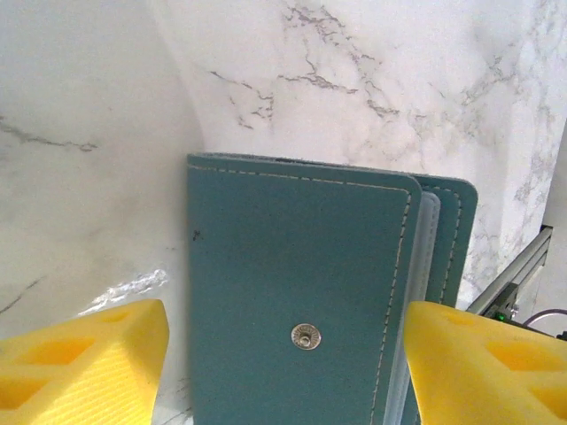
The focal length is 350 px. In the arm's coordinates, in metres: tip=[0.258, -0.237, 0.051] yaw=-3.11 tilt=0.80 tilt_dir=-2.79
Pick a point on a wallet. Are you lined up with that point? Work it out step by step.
Wallet: pixel (301, 283)
Where the gripper would land if lowered straight down: (256, 301)
Offset right in the picture ~ 0.008 m
Offset up in the picture ~ 0.007 m
Picture right, in the arm's axes = (cos(yaw), sin(yaw)) = (cos(-3.11), sin(-3.11)) = (-1.000, -0.032)
Picture up, in the arm's axes = (-sin(yaw), cos(yaw)) = (0.032, -1.000)
Move = offset right * picture right + offset up * picture up = 0.008 * (-1.000, -0.032) + 0.007 * (0.032, -1.000) = (-0.008, -0.007) m
Target = tip + move = (0.258, -0.237) + (-0.008, -0.007) = (0.250, -0.244) m
Length of the move = sqrt((-0.008)**2 + (-0.007)**2) = 0.011 m
Lined up (within 0.02 m)? 0.011 < 0.02, so yes
